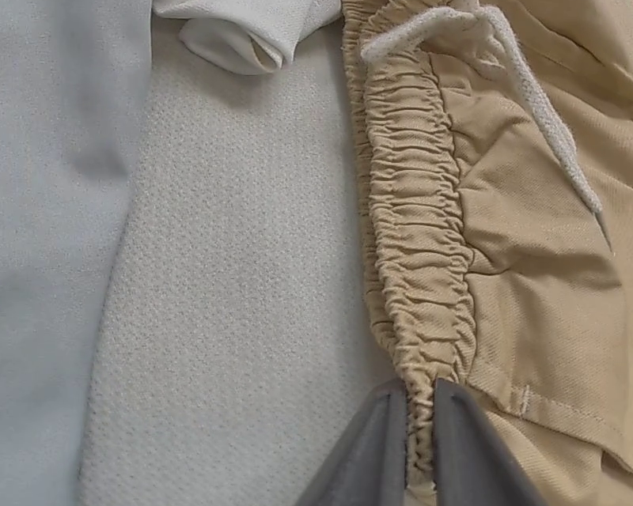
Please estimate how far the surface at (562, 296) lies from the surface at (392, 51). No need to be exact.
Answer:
~10 cm.
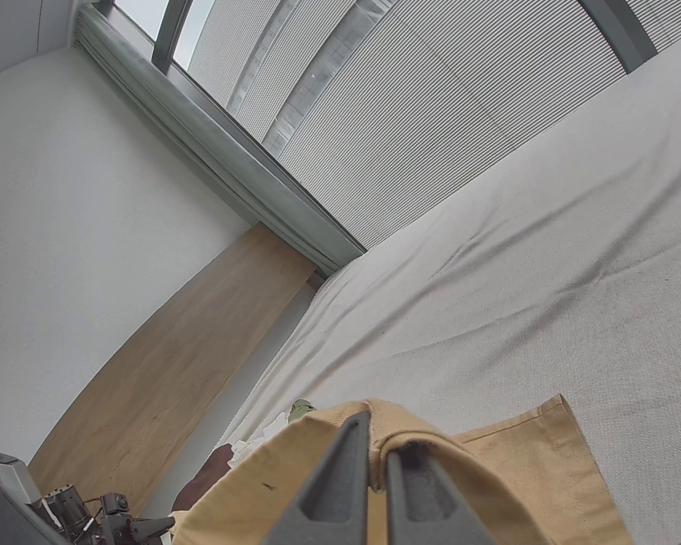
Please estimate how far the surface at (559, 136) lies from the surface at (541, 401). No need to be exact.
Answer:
~66 cm.
